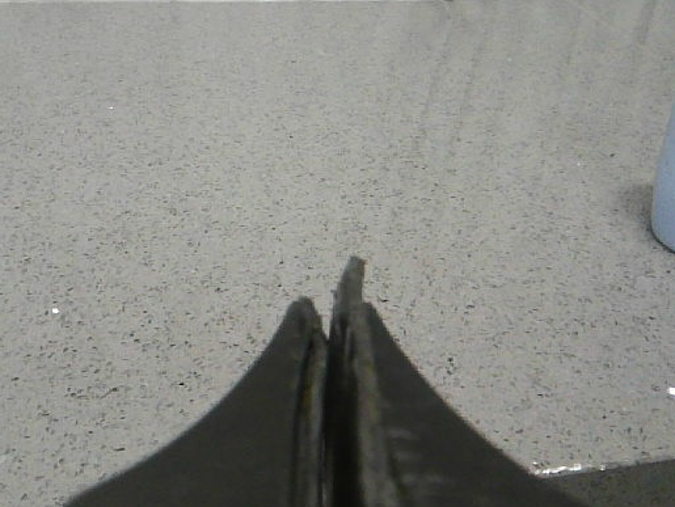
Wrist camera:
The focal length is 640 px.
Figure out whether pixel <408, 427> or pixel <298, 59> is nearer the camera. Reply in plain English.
I'd say pixel <408, 427>.
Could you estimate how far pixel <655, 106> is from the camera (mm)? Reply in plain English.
The camera is 565mm from pixel <655, 106>.
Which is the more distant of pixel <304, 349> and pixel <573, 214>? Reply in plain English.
Pixel <573, 214> is the farther one.
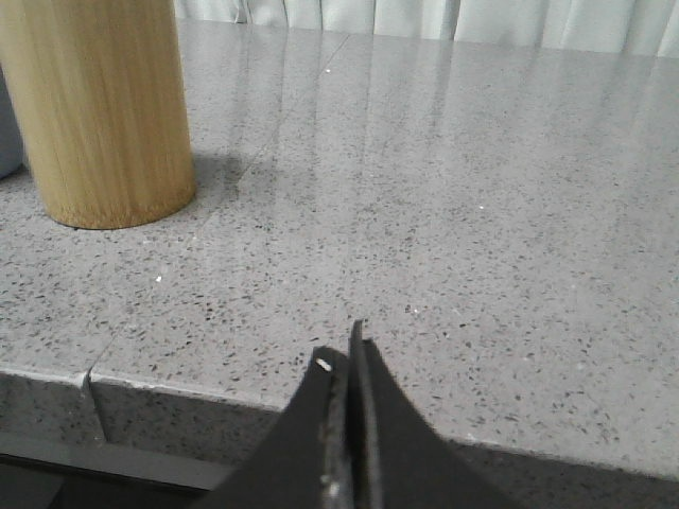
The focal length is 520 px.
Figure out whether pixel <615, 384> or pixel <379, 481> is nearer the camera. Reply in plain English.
I'd say pixel <379, 481>.
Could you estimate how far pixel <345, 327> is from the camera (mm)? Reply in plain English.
The camera is 214mm from pixel <345, 327>.
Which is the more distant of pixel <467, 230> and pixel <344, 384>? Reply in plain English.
Pixel <467, 230> is the farther one.
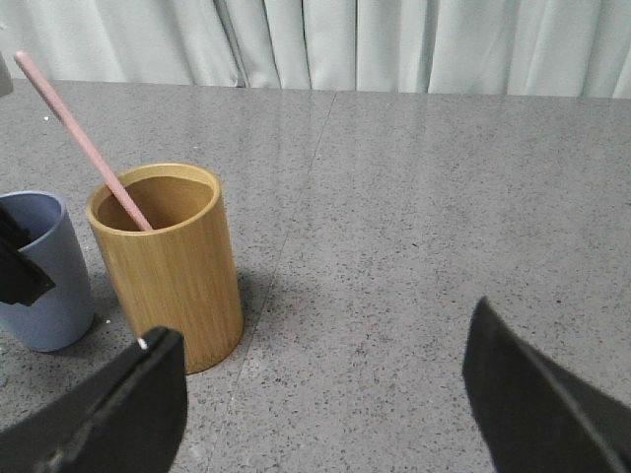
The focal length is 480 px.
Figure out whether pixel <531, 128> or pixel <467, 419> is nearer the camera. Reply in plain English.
I'd say pixel <467, 419>.
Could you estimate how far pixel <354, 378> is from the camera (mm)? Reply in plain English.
The camera is 345mm from pixel <354, 378>.
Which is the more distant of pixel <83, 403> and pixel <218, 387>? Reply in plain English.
Pixel <218, 387> is the farther one.
